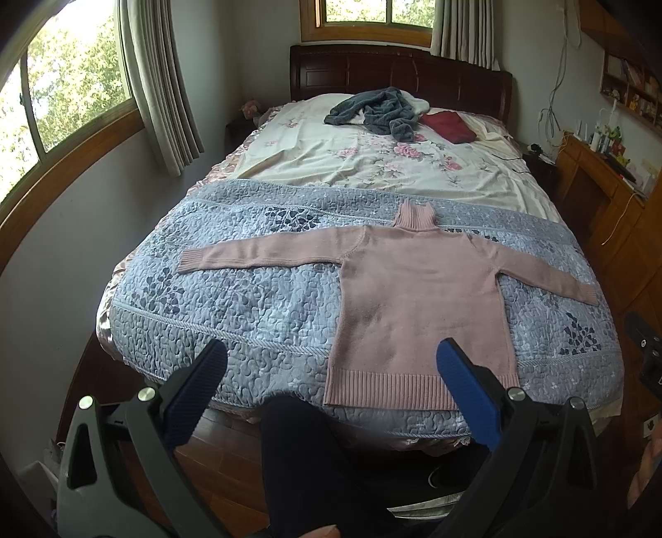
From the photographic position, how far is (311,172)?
99.7cm

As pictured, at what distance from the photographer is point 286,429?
37.3cm

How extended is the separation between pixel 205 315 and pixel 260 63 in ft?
7.305

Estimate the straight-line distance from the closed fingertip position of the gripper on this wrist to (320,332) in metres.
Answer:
0.416

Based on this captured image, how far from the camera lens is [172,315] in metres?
0.538

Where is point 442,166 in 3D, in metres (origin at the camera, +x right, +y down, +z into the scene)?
(0.527, -0.504, 1.062)

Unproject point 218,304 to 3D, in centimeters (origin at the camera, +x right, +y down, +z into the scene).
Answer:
(-27.6, 8.0, 56.7)

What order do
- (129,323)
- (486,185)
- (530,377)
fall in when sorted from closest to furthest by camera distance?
(530,377) < (129,323) < (486,185)

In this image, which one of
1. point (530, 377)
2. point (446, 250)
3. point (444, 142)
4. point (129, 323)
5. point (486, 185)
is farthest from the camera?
point (444, 142)

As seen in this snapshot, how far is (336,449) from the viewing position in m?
0.363

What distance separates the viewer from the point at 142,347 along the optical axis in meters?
0.504

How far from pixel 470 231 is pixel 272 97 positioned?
2.024m

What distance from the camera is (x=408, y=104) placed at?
4.589 ft

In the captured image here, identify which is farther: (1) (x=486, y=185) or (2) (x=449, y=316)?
(1) (x=486, y=185)

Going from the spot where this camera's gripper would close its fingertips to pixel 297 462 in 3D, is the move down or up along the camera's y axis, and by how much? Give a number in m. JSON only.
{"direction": "down", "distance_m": 0.270}

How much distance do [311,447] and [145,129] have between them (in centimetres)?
164.2

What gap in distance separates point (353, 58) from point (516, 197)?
1581mm

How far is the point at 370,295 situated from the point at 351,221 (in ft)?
1.050

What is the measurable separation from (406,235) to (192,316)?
25.67 inches

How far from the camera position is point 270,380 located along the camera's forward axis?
473 millimetres

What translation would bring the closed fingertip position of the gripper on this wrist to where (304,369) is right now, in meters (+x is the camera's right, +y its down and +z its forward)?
(-0.054, 0.159, 0.343)

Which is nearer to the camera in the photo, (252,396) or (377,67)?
(252,396)

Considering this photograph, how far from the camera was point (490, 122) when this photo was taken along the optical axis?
1.356 metres

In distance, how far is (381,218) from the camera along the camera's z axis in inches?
32.97

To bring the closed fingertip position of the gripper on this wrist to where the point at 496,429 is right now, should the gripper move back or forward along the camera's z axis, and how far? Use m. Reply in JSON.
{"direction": "back", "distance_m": 0.068}

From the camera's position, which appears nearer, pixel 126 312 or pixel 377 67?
pixel 126 312

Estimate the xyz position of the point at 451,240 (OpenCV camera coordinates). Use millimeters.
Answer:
(372, -97, 732)
